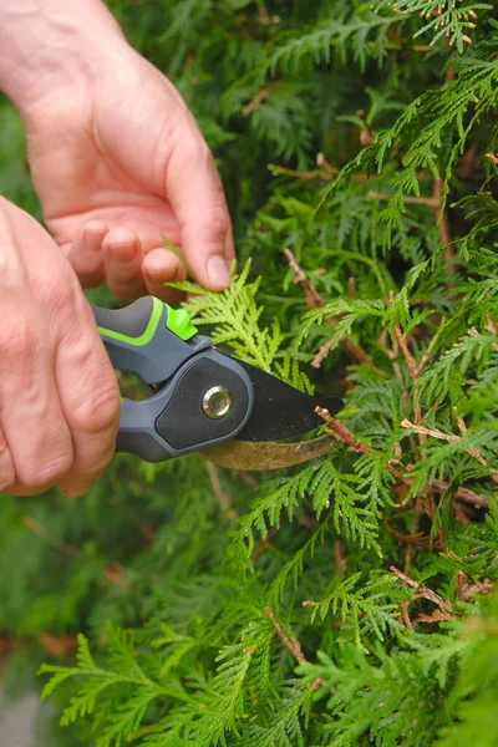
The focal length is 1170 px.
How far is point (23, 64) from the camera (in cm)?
66.0
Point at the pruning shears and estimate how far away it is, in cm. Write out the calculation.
Position in the image: (204, 396)
Edge pixels: (92, 309), (316, 456)
Span in pixels = √((316 - 92)² + (456 - 309)²) = 268 px
Real span ≈ 12.0 cm
Depth = focal length · real span / span in pixels = 1170 · 12.0 / 268 = 52.4 cm
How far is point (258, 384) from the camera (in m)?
0.52
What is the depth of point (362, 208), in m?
0.57
